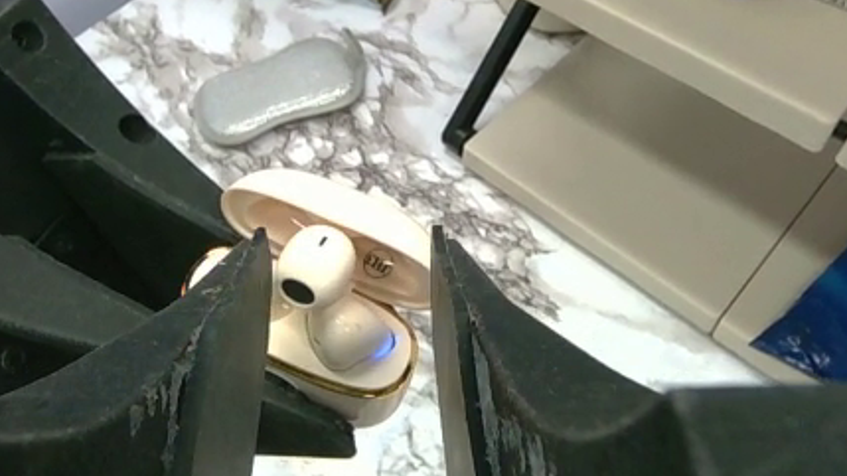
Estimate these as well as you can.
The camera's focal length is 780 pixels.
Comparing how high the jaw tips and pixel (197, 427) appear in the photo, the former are higher.
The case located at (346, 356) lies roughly 2.5 cm from the fingertips.
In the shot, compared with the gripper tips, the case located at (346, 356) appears lower.
